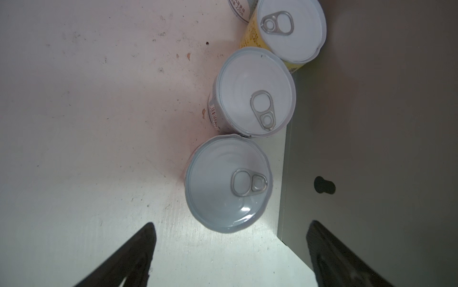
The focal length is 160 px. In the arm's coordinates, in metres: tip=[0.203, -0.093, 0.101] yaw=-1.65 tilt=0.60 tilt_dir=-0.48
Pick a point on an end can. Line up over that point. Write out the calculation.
End can: pixel (228, 183)
Where the gripper would land: (217, 213)
Gap right in the picture: about 0.008 m
Gap up in the picture: about 0.022 m
Picture right, in the arm's axes = (cos(yaw), sin(yaw)) = (cos(-1.65), sin(-1.65)) = (-0.079, -0.997)
Picture up, in the arm's axes = (-sin(yaw), cos(yaw)) = (0.997, -0.079)
Move = gap right * picture right + gap up * picture up = 0.008 * (-0.079, -0.997) + 0.022 * (0.997, -0.079) = (0.021, -0.010) m
Goal = tip + move = (0.203, -0.093) + (0.021, -0.010) = (0.224, -0.103) m
Distance to move = sqrt(0.021^2 + (-0.010)^2) = 0.023 m
Lined up to begin with (within 0.02 m)? 0.023 >= 0.02, so no
